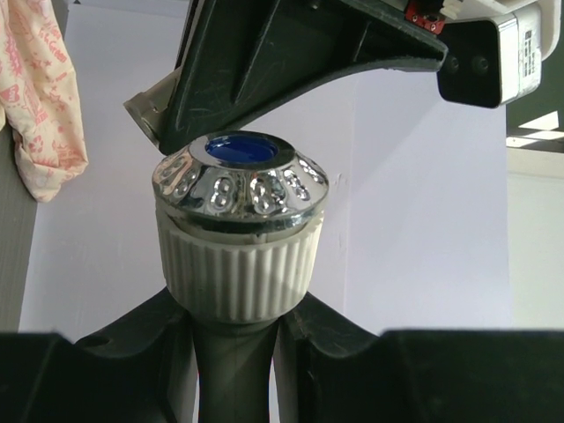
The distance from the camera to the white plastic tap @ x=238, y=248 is 7.6 cm.
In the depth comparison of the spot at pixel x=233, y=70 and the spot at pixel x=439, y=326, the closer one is the spot at pixel x=233, y=70.
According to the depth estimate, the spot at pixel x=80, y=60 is 70.9 cm from the camera.
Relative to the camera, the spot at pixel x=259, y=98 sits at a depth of 15.8 cm.
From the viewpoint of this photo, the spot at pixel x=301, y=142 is 77.7 cm away.
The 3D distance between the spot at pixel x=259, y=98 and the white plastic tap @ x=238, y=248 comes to 9.8 cm.
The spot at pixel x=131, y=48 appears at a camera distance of 73.2 cm.
